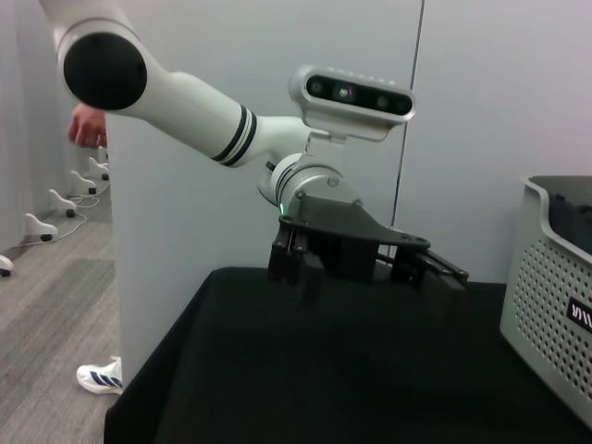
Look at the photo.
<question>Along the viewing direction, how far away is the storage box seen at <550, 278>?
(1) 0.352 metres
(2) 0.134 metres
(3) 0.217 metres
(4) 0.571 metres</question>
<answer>(4)</answer>
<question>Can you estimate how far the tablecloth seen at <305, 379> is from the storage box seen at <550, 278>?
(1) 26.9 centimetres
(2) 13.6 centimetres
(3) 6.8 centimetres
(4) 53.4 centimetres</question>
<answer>(1)</answer>
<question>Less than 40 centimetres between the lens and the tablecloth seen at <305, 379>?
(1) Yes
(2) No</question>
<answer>(2)</answer>
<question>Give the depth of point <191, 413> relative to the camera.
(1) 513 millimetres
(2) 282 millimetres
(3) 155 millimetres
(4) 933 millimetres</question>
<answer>(1)</answer>
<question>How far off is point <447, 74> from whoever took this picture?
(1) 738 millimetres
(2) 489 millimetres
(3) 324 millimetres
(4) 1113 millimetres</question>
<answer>(1)</answer>
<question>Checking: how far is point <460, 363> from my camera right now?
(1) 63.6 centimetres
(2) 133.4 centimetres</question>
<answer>(1)</answer>
